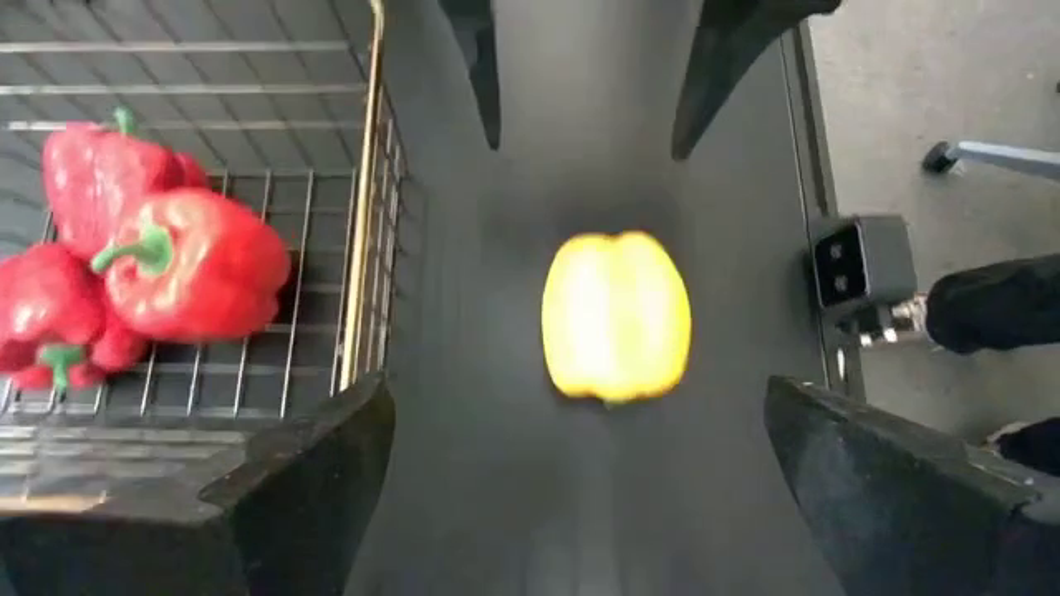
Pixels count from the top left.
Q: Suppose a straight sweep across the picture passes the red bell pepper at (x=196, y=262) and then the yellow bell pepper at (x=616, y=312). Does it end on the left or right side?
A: Right
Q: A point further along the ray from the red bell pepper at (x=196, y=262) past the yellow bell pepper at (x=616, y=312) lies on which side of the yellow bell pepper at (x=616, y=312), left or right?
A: Right
